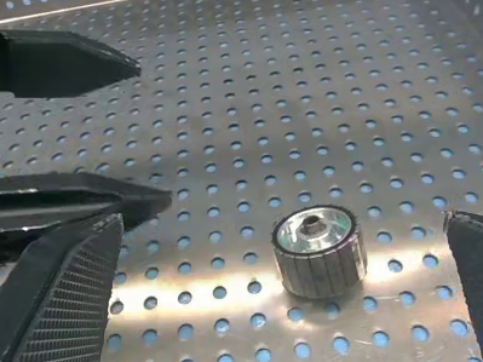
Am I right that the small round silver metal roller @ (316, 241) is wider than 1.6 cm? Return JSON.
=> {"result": true}
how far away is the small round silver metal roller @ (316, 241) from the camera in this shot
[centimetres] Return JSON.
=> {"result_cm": 18.4}
